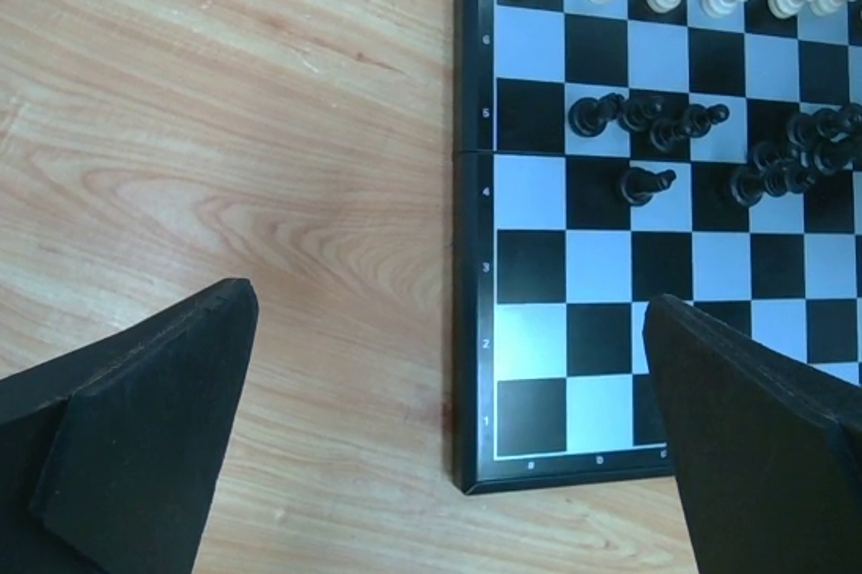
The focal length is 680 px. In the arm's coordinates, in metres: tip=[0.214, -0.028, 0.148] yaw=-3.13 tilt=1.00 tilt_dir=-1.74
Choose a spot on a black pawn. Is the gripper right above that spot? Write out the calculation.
Black pawn: at (592, 110)
Going straight down, the gripper lands at: (358, 294)
Offset right in the image ≈ 0.093 m
Offset up in the image ≈ 0.080 m
Image right, in the arm's axes = (cos(yaw), sin(yaw)) = (cos(-3.13), sin(-3.13)) = (-1.000, -0.012)
Image up, in the arm's axes = (-sin(yaw), cos(yaw)) = (0.012, -1.000)
Move = offset right × image right + offset up × image up = 0.093 × (-1.000, -0.012) + 0.080 × (0.012, -1.000) = (-0.092, -0.081) m
Target = tip + move = (0.214, -0.028) + (-0.092, -0.081) = (0.122, -0.109) m
Distance to move = √((-0.092)² + (-0.081)²) = 0.123 m
Lined up (within 0.02 m)? 0.123 ≥ 0.02, so no
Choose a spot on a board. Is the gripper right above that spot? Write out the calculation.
Board: at (828, 268)
Going straight down, the gripper lands at: (358, 294)
Offset right in the image ≈ 0.226 m
Offset up in the image ≈ 0.017 m
Image right, in the arm's axes = (cos(yaw), sin(yaw)) = (cos(-3.13), sin(-3.13)) = (-1.000, -0.012)
Image up, in the arm's axes = (-sin(yaw), cos(yaw)) = (0.012, -1.000)
Move = offset right × image right + offset up × image up = 0.226 × (-1.000, -0.012) + 0.017 × (0.012, -1.000) = (-0.226, -0.020) m
Target = tip + move = (0.214, -0.028) + (-0.226, -0.020) = (-0.012, -0.048) m
Distance to move = √((-0.226)² + (-0.020)²) = 0.227 m
Lined up (within 0.02 m)? 0.227 ≥ 0.02, so no
